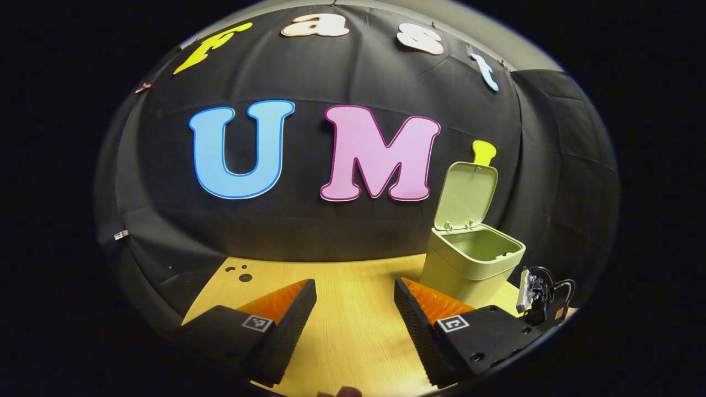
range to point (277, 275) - 55.3 cm
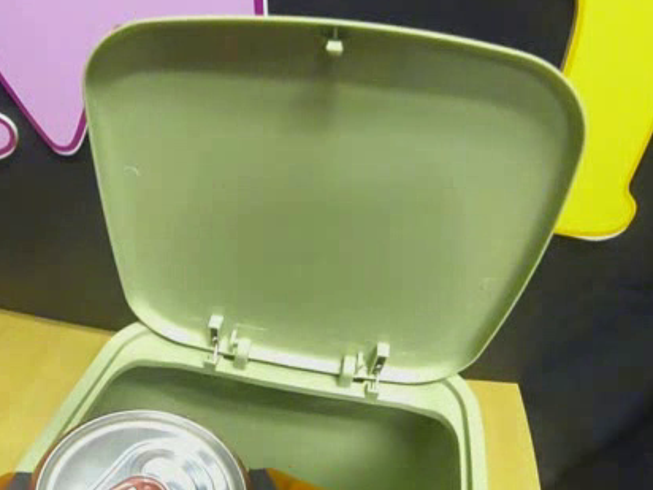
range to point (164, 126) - 19.2 cm
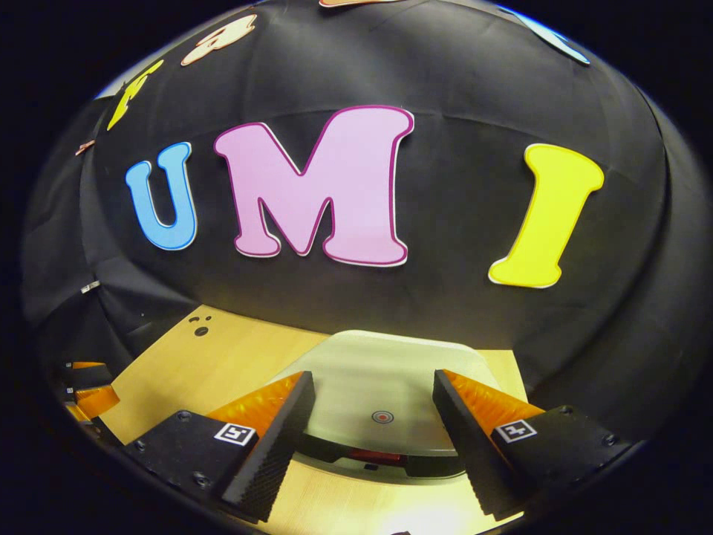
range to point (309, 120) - 29.0 cm
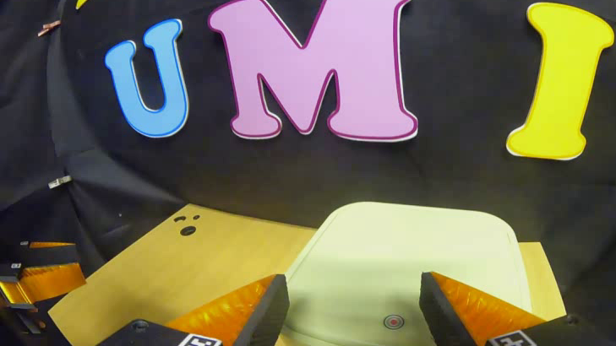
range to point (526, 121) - 30.4 cm
